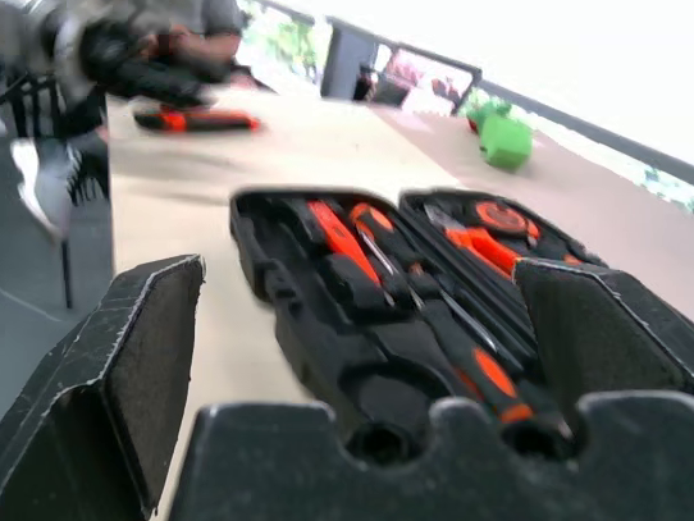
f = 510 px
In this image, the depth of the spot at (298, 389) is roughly 25 centimeters.
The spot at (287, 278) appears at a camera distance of 30 centimeters.
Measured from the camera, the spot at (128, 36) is 39 centimeters away.
